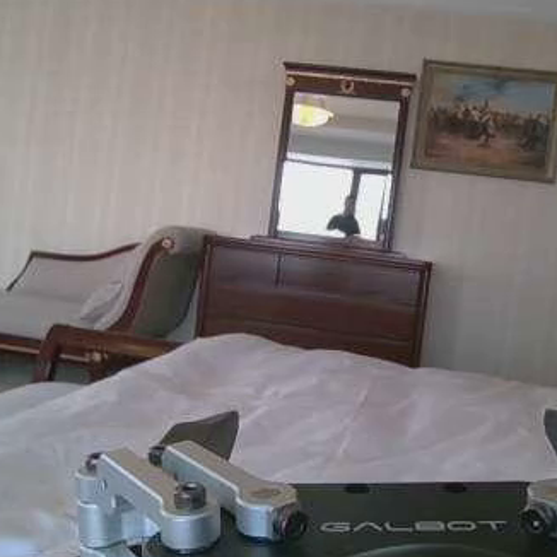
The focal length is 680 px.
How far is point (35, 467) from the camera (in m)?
0.783
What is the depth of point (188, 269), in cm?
343.5
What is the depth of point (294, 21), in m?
3.756
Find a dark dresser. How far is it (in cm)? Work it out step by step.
Position in the image: (316, 296)
Opposite edges: (200, 280), (423, 312)
Apparent size = sqrt((423 - 200)^2 + (312 - 280)^2) = 225 px
Physical size: about 112.4 cm
Distance = focal length * physical size / apparent size = 680 * 112.4 / 225 = 339.7 cm
